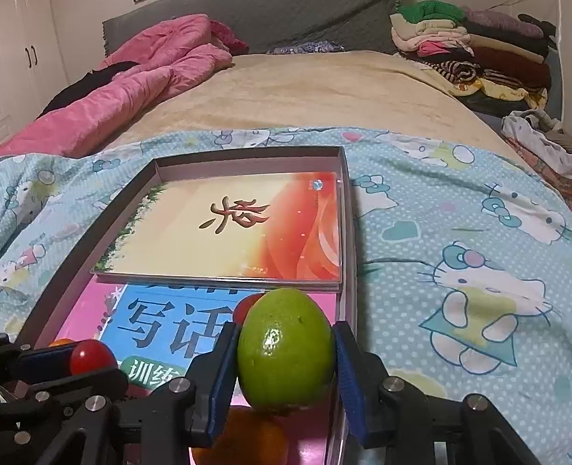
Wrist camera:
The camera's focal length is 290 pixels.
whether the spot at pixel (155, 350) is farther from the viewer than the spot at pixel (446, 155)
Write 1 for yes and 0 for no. 0
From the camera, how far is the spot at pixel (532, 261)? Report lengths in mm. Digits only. 172
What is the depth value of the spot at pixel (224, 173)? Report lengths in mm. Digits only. 301
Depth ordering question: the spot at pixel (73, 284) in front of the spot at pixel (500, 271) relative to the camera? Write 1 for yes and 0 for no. 0
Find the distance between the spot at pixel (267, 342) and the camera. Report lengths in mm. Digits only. 97
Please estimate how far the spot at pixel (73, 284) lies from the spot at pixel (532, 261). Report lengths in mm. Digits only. 389
